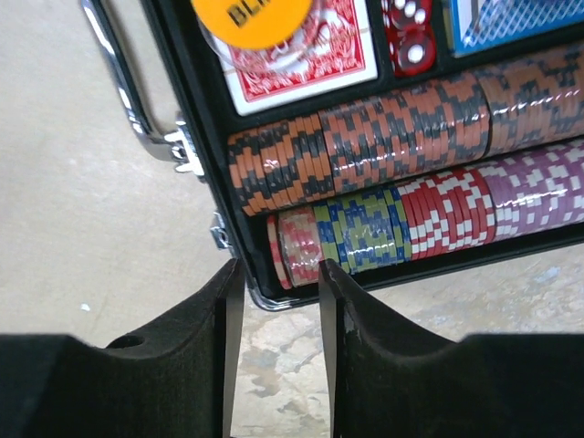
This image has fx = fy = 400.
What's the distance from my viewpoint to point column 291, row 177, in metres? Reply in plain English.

Measured from the camera, point column 291, row 177 is 0.171 metres away.

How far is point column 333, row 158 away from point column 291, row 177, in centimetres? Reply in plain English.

Point column 333, row 158 and point column 291, row 177 are 2.0 centimetres apart.

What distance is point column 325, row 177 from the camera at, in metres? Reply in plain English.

Point column 325, row 177 sits 0.171 metres from the camera.

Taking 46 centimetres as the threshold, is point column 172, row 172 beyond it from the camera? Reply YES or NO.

NO

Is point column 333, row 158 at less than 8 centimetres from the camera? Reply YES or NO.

NO

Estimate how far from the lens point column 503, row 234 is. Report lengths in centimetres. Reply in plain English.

Point column 503, row 234 lies at roughly 18.5 centimetres from the camera.

